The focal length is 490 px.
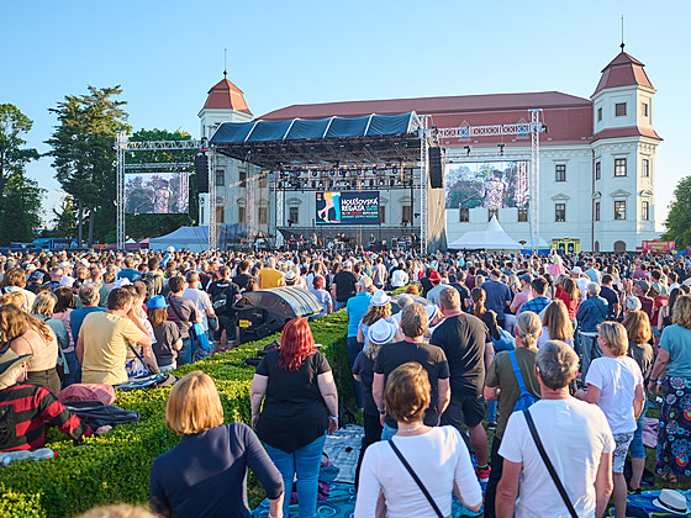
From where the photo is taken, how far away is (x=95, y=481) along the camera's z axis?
9.90ft

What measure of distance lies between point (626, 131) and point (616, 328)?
45.2 m

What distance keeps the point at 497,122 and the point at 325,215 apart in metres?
22.7

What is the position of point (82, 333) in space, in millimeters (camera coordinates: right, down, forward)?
(-2474, 701, 4667)

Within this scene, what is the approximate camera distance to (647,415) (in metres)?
7.15

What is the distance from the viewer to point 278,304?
8.15 meters

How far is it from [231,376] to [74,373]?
257cm

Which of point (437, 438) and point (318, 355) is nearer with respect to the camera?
point (437, 438)

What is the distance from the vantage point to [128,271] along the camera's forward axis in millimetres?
10206

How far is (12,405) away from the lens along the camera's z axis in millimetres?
2978

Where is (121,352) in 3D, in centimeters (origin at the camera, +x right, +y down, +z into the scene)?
(-211, 88, 468)

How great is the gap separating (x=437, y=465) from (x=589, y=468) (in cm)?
86

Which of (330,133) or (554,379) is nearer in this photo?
(554,379)

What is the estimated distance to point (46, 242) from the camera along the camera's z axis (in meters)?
45.5

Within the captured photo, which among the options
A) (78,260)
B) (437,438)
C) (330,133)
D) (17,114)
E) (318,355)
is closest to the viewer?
(437,438)

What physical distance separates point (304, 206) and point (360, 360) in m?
45.2

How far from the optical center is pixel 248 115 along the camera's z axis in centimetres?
4998

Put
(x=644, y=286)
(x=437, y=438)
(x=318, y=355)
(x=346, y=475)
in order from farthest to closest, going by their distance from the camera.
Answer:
1. (x=644, y=286)
2. (x=346, y=475)
3. (x=318, y=355)
4. (x=437, y=438)

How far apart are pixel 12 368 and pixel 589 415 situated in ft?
10.9

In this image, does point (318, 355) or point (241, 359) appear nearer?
point (318, 355)

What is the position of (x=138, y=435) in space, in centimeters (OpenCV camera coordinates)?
(-144, 124, 346)

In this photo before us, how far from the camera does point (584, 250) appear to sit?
44.0m

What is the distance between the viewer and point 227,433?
2.44m
